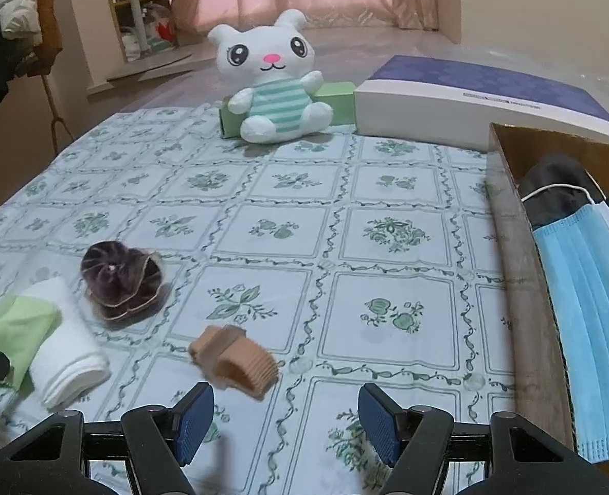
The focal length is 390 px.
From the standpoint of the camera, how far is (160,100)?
2.335 ft

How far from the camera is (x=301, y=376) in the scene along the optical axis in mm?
203

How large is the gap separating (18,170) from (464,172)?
4.952 feet

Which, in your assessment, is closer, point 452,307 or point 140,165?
point 452,307

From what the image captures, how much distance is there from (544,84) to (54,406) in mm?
708

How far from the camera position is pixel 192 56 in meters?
1.433

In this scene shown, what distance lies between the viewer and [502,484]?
0.057m

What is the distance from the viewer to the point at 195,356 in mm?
205

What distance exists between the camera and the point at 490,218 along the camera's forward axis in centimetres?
30.7

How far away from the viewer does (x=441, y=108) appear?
0.405m

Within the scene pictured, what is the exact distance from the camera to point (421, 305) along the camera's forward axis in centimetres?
23.7

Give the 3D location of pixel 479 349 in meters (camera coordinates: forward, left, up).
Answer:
(0.205, -0.104, -0.057)

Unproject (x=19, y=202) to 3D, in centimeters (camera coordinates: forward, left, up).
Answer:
(43.1, 39.6, 7.8)

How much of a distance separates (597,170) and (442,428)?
36.9 centimetres

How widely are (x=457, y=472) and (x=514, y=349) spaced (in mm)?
87

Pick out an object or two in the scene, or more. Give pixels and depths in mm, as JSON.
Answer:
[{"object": "cardboard box", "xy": [529, 272], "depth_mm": 184}, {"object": "cloth", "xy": [20, 329], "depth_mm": 199}, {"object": "toe separator", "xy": [236, 363], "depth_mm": 187}, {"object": "blue mask", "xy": [606, 324], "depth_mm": 159}]

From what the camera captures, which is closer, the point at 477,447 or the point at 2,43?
the point at 477,447

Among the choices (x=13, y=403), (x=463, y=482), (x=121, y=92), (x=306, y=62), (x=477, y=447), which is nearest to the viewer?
(x=477, y=447)
